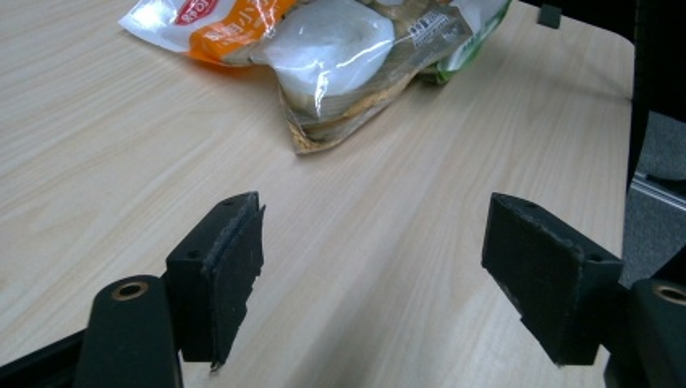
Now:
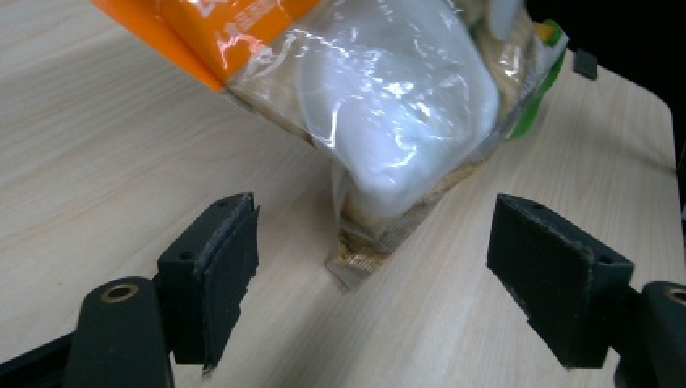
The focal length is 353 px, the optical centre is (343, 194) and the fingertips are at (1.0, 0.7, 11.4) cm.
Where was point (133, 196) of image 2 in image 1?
[156, 139]
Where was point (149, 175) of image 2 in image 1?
[168, 125]
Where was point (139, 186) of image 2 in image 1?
[161, 133]
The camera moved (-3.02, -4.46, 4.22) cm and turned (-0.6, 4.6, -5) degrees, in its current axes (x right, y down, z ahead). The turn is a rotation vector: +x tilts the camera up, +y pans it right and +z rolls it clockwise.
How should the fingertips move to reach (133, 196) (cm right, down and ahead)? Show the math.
Match in image 1: (156, 139)
Lens distortion: small
With the camera's turn undone = (156, 139) rotated by (0.6, -4.6, 5) degrees = (124, 114)
Parallax in y = 114 - 196 = -82 px
Pixels from centre = 114 - 194 = -80 px
Depth = (focal length * move down - pixels from centre * move ahead) / parallax = (353 * (-4.46) - (-80) * 4.22) / (-82) = (-1574.38 - (-337.6)) / (-82) = -1236.78 / (-82) = 15.1 cm
Right of the camera = (x - centre x) * depth / focal length = (133 - 343) * 15.1 / 353 = -9.0 cm
Down from the camera = (y - centre y) * depth / focal length = (196 - 194) * 15.1 / 353 = 0.1 cm
From the fingertips = (right, down, depth) - fingertips = (-9.0, 0.1, 15.1) - (1.0, 0.7, 11.4) = (-10.0, -0.6, 3.7) cm
Is that point where the fingertips would close? no
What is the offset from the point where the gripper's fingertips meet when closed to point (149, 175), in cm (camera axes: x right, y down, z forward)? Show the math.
Match in image 1: (168, 125)
Lens distortion: small
With the camera's turn undone = (168, 125) rotated by (0.6, -4.6, 5) degrees = (138, 101)
Parallax in y = 101 - 175 = -74 px
Pixels from centre = 101 - 194 = -93 px
Depth = (focal length * move down - pixels from centre * move ahead) / parallax = (353 * (-4.46) - (-93) * 4.22) / (-74) = (-1574.38 - (-392.46)) / (-74) = -1181.92 / (-74) = 16.0 cm
Right of the camera = (x - centre x) * depth / focal length = (149 - 343) * 16.0 / 353 = -8.8 cm
Down from the camera = (y - centre y) * depth / focal length = (175 - 194) * 16.0 / 353 = -0.9 cm
From the fingertips = (right, down, depth) - fingertips = (-8.8, -0.9, 16.0) - (1.0, 0.7, 11.4) = (-9.8, -1.6, 4.6) cm
Is that point where the fingertips would close? no
